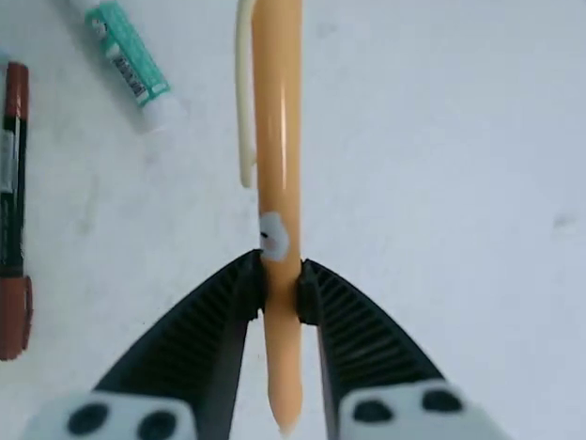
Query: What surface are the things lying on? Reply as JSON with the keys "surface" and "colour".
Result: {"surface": "flat tabletop", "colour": "white"}
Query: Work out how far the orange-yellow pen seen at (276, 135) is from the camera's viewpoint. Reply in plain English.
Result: Approximately 0.107 m.
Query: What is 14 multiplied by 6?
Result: It's 84.
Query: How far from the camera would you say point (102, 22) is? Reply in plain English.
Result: 0.223 m from the camera.
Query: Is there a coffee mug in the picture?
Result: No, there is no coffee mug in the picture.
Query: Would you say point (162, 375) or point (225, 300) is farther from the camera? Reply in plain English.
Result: I'd go with point (225, 300).
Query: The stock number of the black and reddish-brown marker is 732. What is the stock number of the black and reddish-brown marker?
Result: The marker's stock number is 732.
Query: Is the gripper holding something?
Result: Yes, the gripper is holding an orange pen.
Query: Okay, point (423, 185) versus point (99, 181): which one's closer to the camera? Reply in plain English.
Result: Point (99, 181) is the nearer one.
